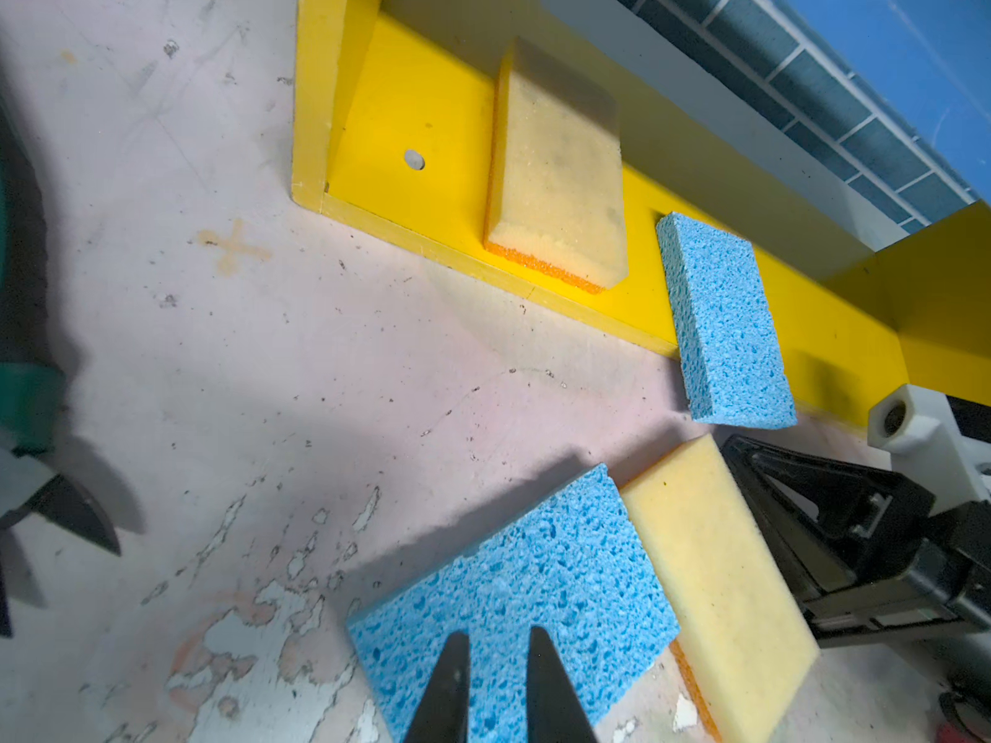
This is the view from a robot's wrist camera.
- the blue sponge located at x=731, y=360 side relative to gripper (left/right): right
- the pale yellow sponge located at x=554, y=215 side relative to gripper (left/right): right
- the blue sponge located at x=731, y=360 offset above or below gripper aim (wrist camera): 0.5cm up
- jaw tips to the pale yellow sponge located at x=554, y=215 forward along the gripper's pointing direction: 14.5cm
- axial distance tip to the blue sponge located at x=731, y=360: 15.5cm
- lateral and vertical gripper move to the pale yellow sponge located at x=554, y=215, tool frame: 3.0cm right, 7.5cm up
